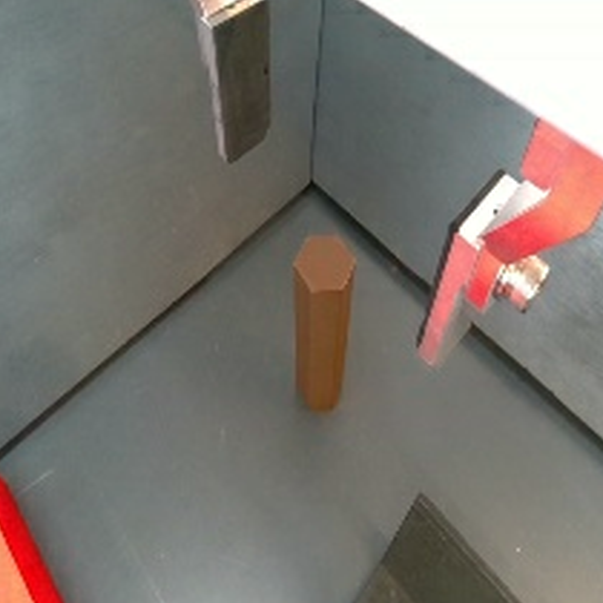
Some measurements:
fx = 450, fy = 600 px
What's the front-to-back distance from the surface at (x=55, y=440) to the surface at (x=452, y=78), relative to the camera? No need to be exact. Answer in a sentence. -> Along the viewing axis, the surface at (x=452, y=78) lies beyond the surface at (x=55, y=440) by 5 centimetres.
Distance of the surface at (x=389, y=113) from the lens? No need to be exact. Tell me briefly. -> The depth of the surface at (x=389, y=113) is 37 centimetres.
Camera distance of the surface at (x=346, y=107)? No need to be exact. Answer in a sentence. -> By my estimate, the surface at (x=346, y=107) is 39 centimetres from the camera.
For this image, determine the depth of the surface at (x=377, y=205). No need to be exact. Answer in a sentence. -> The camera is separated from the surface at (x=377, y=205) by 37 centimetres.
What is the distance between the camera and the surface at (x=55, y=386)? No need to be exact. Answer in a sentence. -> The surface at (x=55, y=386) lies at roughly 30 centimetres from the camera.
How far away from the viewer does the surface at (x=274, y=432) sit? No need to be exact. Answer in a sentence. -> From the viewpoint of this photo, the surface at (x=274, y=432) is 30 centimetres away.
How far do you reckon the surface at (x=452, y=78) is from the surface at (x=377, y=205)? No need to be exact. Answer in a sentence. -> A string stretched from the surface at (x=452, y=78) to the surface at (x=377, y=205) would measure 9 centimetres.
